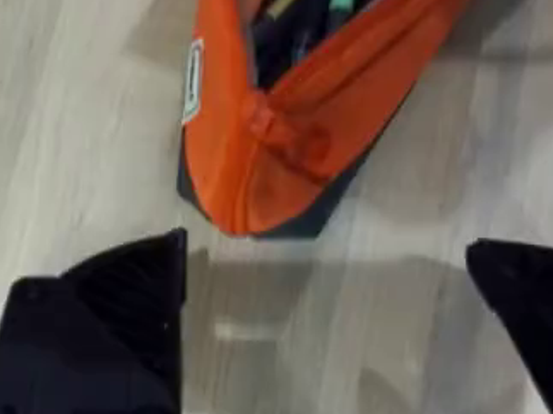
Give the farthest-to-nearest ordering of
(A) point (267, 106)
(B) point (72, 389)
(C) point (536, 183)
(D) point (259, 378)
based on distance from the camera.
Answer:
(C) point (536, 183) > (D) point (259, 378) > (A) point (267, 106) > (B) point (72, 389)

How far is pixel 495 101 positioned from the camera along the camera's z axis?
33.9cm

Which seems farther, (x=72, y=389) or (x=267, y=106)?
(x=267, y=106)

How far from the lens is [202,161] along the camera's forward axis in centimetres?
27.7

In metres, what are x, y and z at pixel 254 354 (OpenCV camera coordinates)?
(-0.011, 0.074, 0.311)

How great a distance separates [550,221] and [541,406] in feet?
0.29

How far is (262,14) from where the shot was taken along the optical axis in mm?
311

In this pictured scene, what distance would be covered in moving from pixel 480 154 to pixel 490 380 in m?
0.11

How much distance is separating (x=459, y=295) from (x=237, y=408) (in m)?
0.12

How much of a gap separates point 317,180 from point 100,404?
16.8cm

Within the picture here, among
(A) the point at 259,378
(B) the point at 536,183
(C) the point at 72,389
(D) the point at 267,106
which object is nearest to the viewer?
(C) the point at 72,389

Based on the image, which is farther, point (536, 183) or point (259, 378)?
point (536, 183)

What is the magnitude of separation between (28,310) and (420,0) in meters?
0.19

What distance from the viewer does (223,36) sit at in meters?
0.25

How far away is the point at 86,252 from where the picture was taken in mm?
319

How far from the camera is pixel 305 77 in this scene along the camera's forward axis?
0.24m

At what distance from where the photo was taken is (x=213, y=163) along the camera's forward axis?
0.26 m

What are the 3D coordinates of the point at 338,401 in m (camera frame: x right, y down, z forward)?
(0.029, 0.094, 0.307)

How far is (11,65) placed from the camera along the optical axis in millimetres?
339

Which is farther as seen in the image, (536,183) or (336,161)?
(536,183)

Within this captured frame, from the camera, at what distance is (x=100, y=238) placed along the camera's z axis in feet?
1.05

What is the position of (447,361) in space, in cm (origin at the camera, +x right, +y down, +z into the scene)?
(8.0, 7.4, 31.2)
